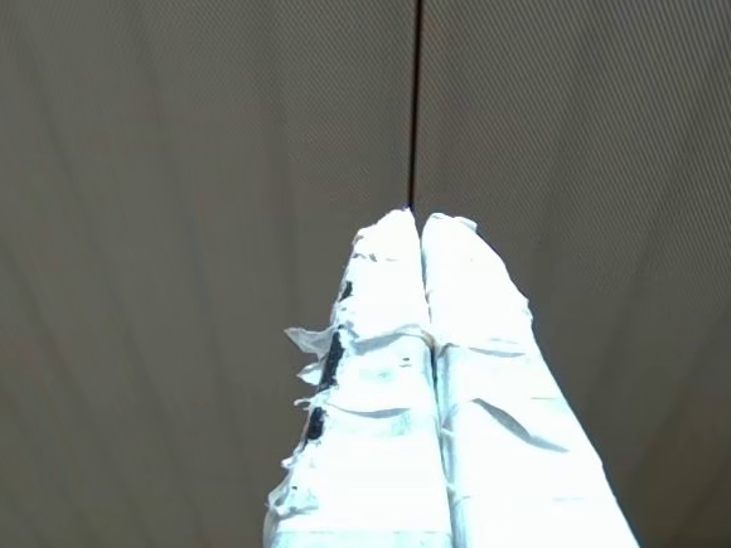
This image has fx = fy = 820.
Please tell me the depth of the surface at 282,178 as seen from the camera.
A: 33.5cm
B: 15.3cm
Answer: A
Please tell me the depth of the surface at 671,258 as seen from the camera.
A: 16.2cm
B: 172.1cm
C: 78.4cm
D: 35.7cm
Answer: D
Please tell me the depth of the surface at 611,175 as seen from the camera.
A: 17.7cm
B: 32.3cm
Answer: B
Please tell me the depth of the surface at 526,54 as seen from the camera.
A: 28.5cm
B: 40.1cm
C: 20.2cm
Answer: A
Please tell me the depth of the surface at 289,396 as seen from the camera.
A: 11.2cm
B: 28.9cm
C: 46.4cm
D: 18.0cm
Answer: C
